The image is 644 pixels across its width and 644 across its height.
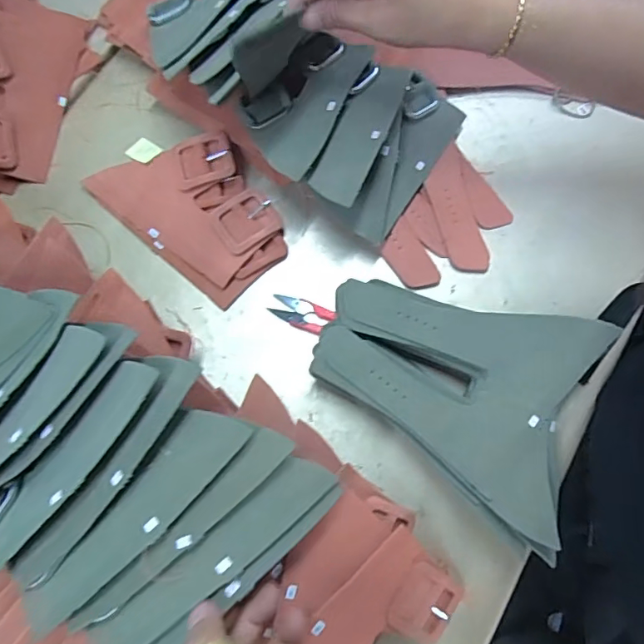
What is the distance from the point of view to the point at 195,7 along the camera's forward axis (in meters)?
0.415

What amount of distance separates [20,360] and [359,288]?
0.740ft

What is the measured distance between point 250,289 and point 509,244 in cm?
22.3

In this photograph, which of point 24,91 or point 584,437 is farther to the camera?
point 24,91

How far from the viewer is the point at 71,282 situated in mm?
338

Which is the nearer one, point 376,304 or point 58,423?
point 58,423

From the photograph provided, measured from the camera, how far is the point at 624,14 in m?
0.312

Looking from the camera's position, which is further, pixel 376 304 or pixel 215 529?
pixel 376 304

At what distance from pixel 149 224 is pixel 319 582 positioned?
30.9cm

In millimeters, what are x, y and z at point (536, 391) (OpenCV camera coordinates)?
(151, 49, 346)

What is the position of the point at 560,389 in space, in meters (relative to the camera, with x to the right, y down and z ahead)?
(0.168, 0.048, 0.346)

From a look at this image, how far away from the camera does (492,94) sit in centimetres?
45.0

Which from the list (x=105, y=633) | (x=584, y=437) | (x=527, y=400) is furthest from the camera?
(x=584, y=437)

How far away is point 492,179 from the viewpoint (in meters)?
0.433

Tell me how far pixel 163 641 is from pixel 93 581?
0.049 meters

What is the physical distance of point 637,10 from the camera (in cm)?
31.2

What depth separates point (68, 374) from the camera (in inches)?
10.90

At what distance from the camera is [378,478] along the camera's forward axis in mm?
373

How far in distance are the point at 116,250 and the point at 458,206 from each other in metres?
0.295

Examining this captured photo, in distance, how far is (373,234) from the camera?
1.292 ft

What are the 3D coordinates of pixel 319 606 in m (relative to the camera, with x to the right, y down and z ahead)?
(-0.001, 0.182, 0.313)

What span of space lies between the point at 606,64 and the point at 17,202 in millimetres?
469

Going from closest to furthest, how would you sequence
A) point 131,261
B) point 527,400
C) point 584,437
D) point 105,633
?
1. point 105,633
2. point 527,400
3. point 584,437
4. point 131,261
